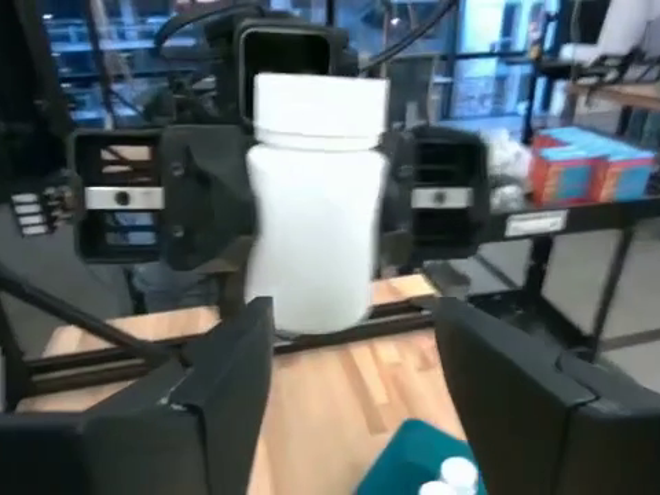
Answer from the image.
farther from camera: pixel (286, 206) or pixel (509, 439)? pixel (286, 206)
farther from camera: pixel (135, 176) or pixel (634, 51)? pixel (634, 51)
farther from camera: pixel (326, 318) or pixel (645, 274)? pixel (645, 274)
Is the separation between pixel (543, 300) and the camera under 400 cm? yes
